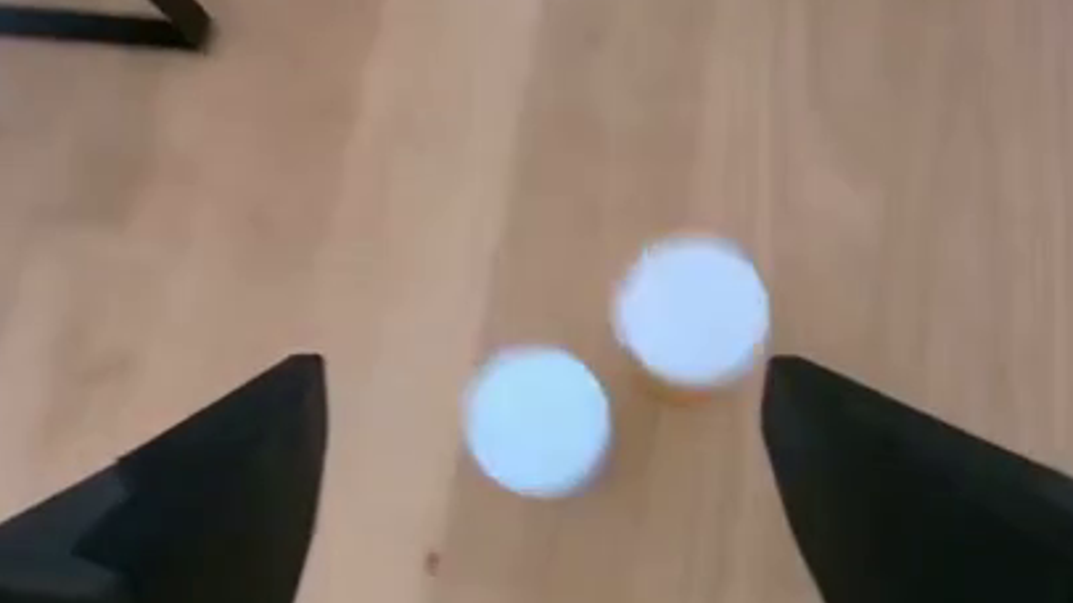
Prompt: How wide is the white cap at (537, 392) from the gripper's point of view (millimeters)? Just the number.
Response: 25

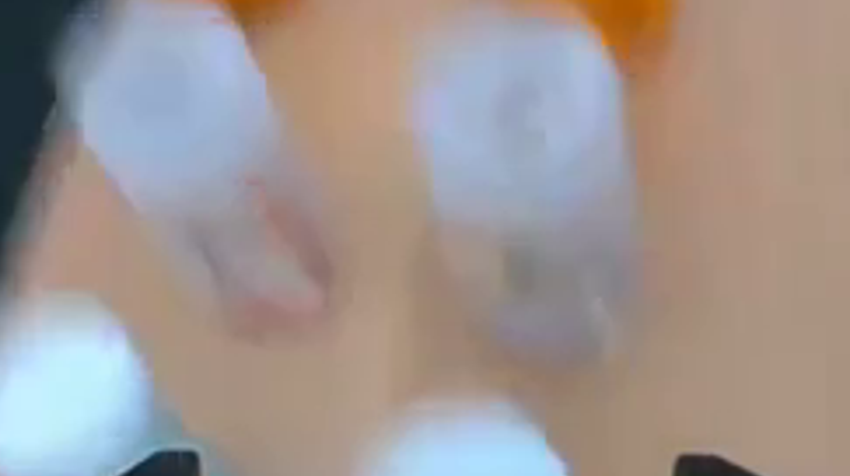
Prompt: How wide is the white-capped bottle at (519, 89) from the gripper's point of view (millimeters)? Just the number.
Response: 29

